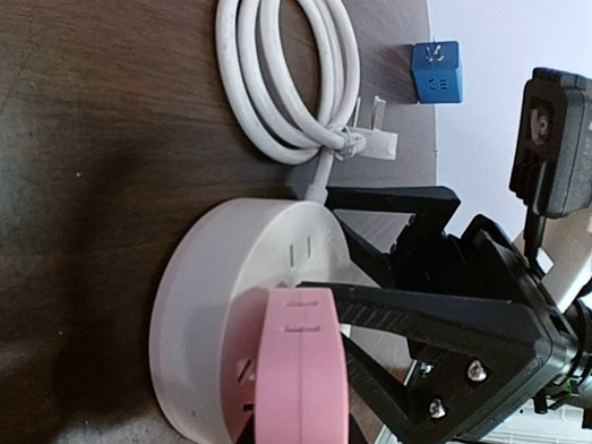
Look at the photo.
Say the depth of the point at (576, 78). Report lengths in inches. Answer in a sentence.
The depth is 4.0 inches.

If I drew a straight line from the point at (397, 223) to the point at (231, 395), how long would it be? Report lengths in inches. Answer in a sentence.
I'd say 10.5 inches.

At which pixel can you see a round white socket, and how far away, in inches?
(225, 279), 3.9 inches

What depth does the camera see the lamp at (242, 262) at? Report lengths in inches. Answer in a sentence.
No lamp in view, so I can't say.

